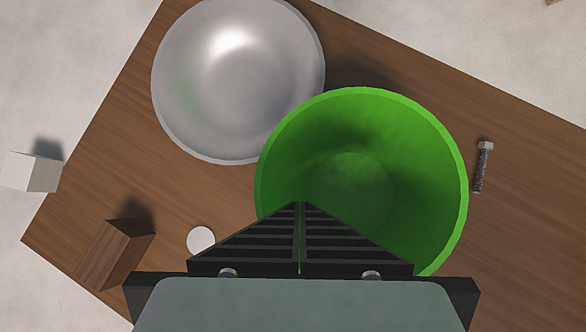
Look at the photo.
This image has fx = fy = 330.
Camera distance of the cup at (370, 171)? Answer: 0.220 m
Which is further off, the cube at (30, 172) or point (409, 207)? Answer: the cube at (30, 172)
In this picture, how far from the camera is the coin at (200, 239)? Answer: 0.233 m
Quick one: depth of the block at (113, 253)? Answer: 0.211 m
Is the bolt at (481, 164) in front of point (197, 166), as seen from the camera? Reply YES or NO. Answer: YES
Can you tell how far the bowl at (234, 76) is from the camera? Answer: 0.241 m
